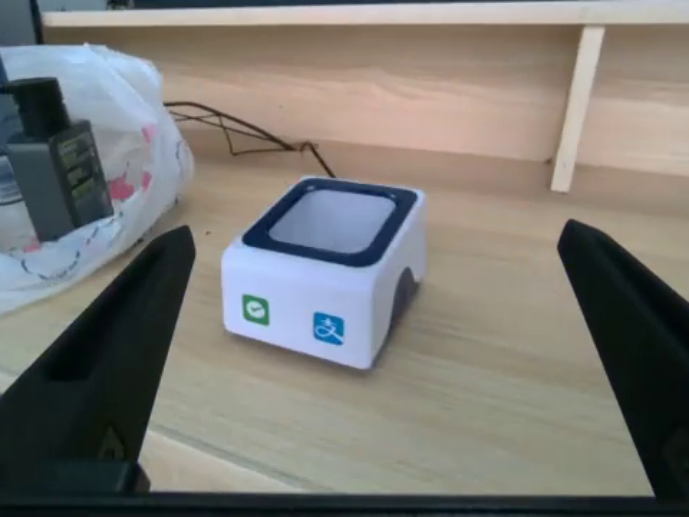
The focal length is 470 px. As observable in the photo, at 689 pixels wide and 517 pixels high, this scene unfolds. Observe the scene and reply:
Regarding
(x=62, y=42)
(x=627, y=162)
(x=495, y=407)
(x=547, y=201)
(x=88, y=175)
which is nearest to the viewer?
(x=495, y=407)

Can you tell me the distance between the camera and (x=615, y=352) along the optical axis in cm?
9.7

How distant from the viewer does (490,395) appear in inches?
9.95

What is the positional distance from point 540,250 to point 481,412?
184 millimetres

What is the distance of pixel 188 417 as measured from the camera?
9.88 inches

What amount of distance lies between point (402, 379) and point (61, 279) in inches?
10.16

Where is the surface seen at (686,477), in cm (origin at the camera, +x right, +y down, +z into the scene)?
(5.6, 3.6, 7.6)

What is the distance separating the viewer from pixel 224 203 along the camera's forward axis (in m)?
0.482

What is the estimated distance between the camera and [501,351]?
0.925 feet

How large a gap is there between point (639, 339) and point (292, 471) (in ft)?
0.576

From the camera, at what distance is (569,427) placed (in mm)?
234

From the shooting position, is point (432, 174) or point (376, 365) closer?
point (376, 365)

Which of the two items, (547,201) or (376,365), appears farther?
(547,201)

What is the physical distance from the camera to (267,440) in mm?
235

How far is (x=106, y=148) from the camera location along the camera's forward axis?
1.733 ft

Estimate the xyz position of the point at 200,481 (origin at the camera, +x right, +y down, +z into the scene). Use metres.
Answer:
(-0.077, 0.119, 0.251)

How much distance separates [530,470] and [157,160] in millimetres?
375

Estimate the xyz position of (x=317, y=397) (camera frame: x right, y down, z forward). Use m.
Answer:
(-0.014, 0.076, 0.257)

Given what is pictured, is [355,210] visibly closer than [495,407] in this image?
No

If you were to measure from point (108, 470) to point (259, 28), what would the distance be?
0.671 meters

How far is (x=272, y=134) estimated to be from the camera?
2.350 feet

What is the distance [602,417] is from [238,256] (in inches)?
8.31

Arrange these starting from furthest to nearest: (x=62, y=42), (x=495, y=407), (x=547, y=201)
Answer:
(x=62, y=42) > (x=547, y=201) > (x=495, y=407)
